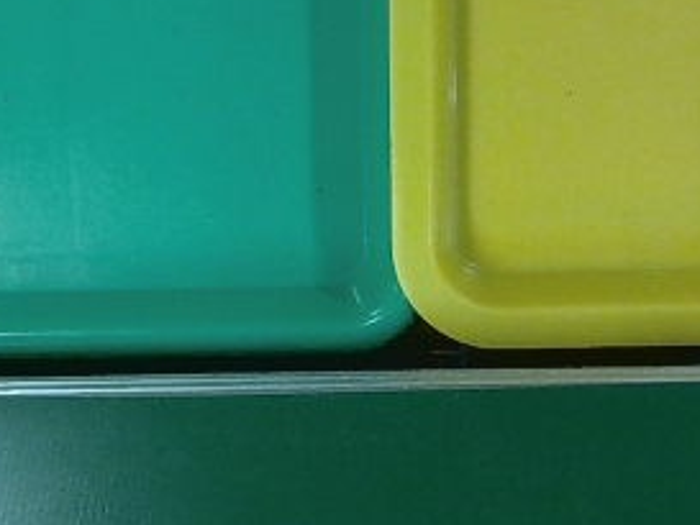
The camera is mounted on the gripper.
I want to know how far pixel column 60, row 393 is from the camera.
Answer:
Approximately 14.4in.
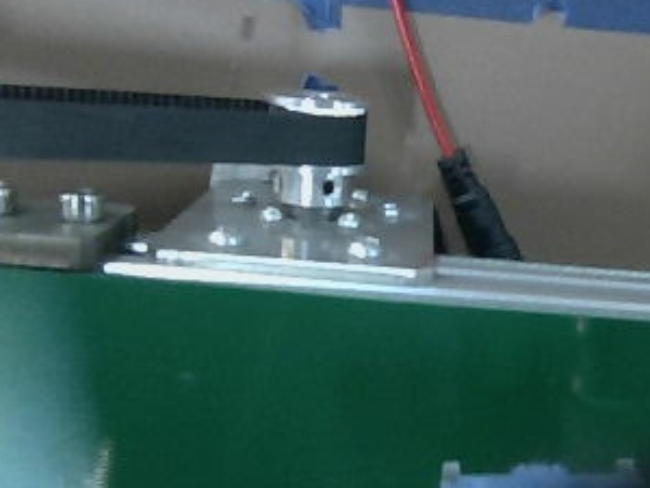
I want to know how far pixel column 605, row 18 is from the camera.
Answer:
Approximately 8.8in.
